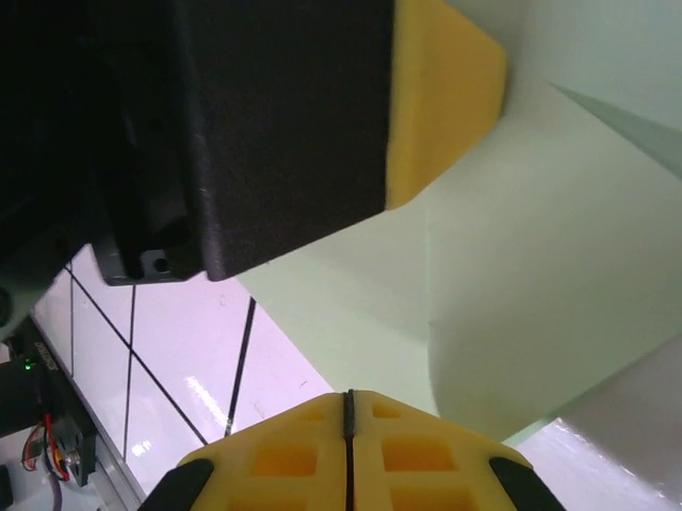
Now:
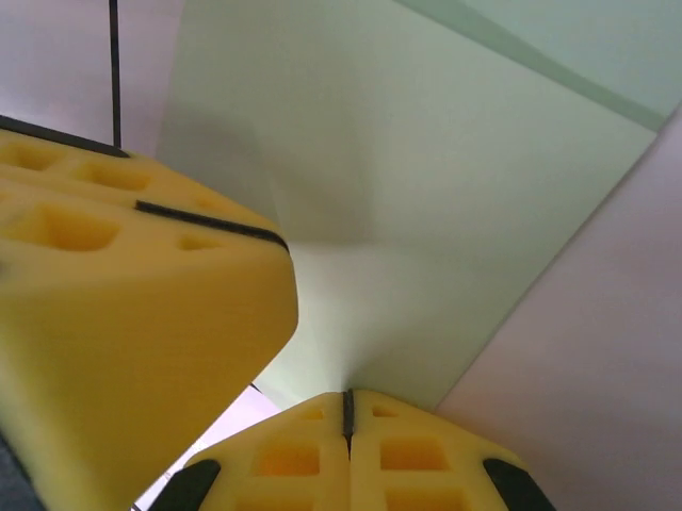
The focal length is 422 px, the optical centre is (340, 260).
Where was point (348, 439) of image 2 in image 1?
on the gripper
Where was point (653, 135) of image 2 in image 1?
out of view
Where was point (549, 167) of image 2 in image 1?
out of view
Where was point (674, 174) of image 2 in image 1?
out of view
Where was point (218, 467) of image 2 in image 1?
on the gripper
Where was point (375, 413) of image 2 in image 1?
on the gripper
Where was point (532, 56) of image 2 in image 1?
out of view
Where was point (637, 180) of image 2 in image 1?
out of view
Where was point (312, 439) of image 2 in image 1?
on the gripper
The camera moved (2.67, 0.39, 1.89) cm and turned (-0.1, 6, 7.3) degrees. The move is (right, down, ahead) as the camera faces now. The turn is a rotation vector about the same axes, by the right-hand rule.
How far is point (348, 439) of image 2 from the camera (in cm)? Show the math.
Same point in image 1: it moves with the camera, so can't triangulate
Depth by eye: about 6.9 cm
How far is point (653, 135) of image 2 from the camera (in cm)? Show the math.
Same point in image 1: out of view, so can't triangulate
Depth by eye: about 5.4 cm
